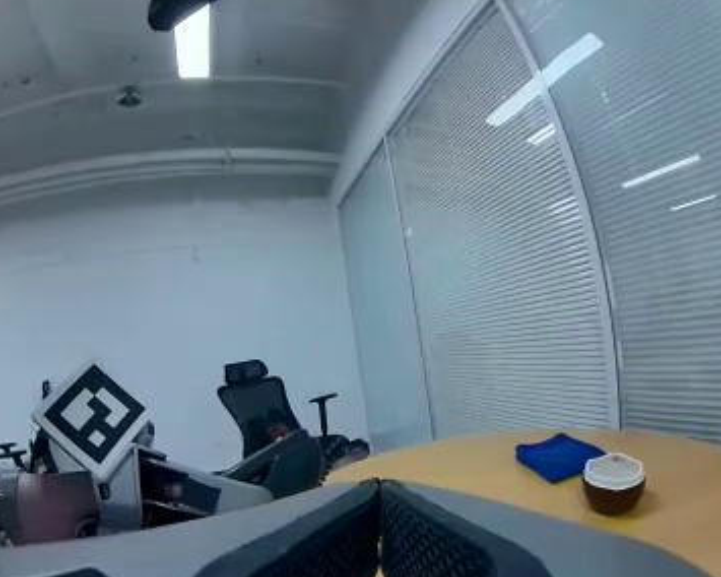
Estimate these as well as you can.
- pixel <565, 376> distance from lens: 2.8 feet
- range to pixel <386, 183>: 6.5 feet
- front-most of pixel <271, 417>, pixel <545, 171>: pixel <545, 171>
